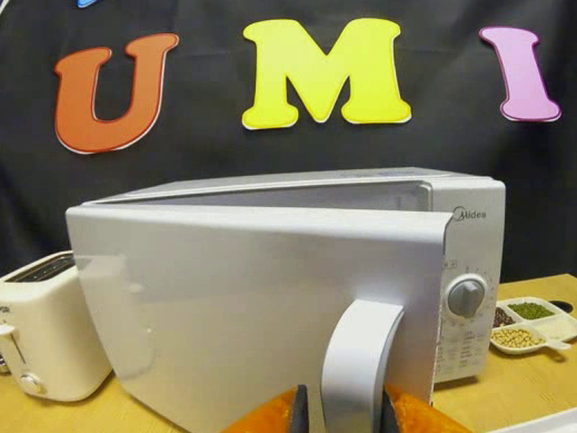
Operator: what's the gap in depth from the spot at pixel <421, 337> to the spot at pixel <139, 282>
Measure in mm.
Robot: Approx. 89 mm.
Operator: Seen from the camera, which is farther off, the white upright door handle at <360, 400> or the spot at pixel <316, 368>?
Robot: The spot at pixel <316, 368>.
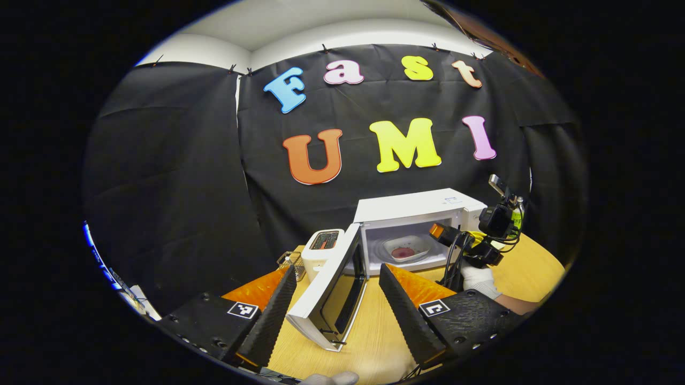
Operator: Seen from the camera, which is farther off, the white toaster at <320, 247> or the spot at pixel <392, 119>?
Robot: The spot at pixel <392, 119>.
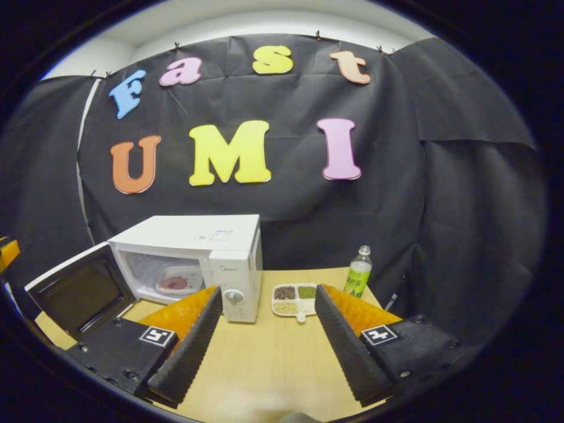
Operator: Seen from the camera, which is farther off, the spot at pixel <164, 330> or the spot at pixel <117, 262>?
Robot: The spot at pixel <117, 262>.
